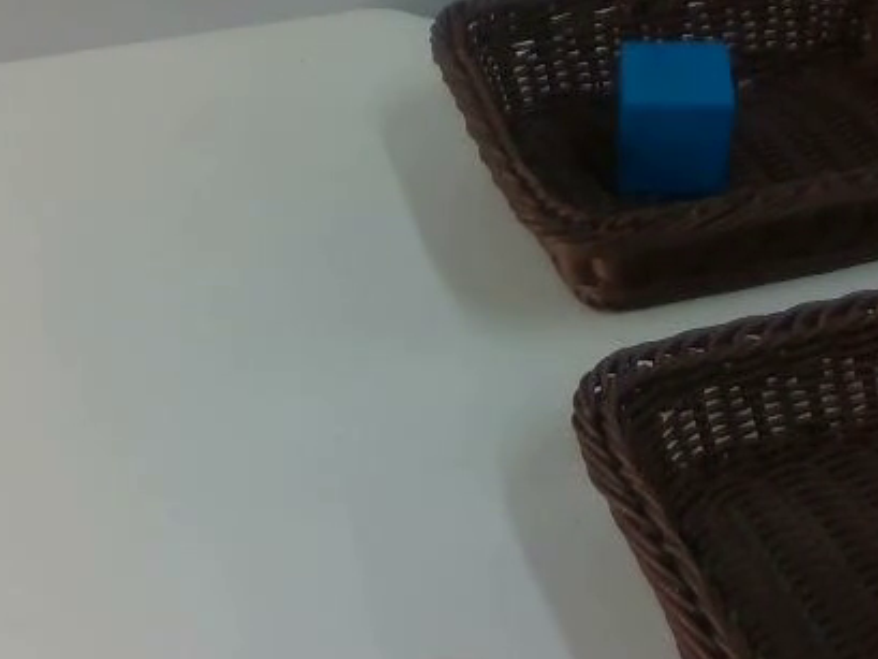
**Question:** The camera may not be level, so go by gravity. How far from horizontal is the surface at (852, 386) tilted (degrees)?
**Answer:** 74°

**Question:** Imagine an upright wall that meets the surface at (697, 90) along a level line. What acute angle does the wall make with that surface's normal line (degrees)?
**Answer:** 3°

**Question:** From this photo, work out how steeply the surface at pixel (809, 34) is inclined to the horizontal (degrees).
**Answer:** 75°

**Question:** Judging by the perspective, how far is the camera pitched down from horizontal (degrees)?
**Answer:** 43°

